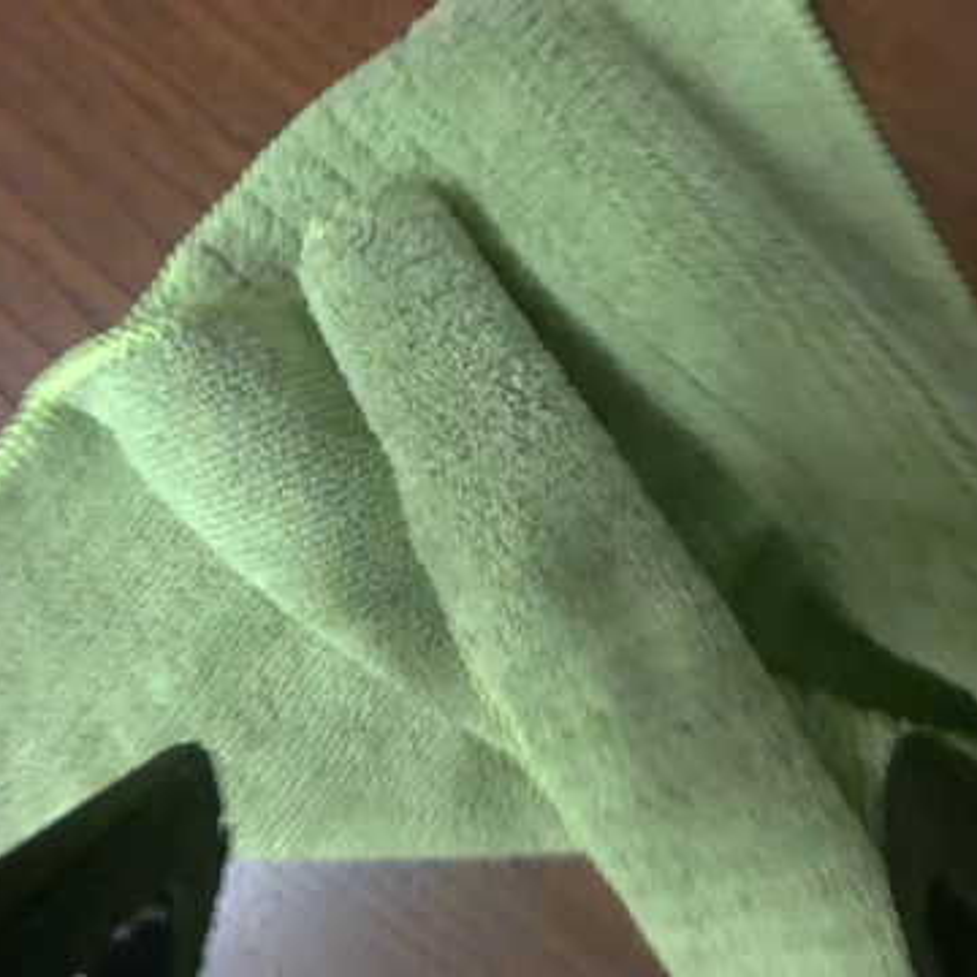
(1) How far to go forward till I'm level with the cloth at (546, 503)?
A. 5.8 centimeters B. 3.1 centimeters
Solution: A.
